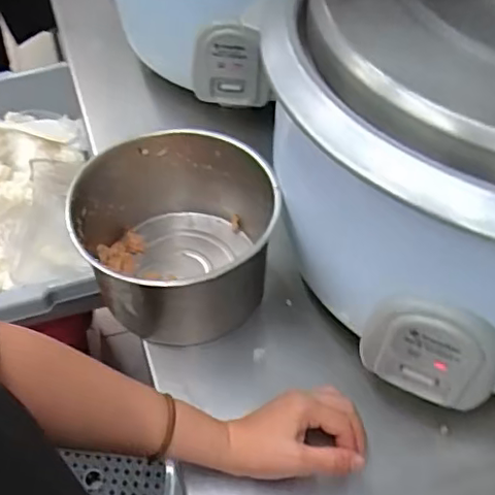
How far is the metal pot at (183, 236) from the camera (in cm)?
61.5
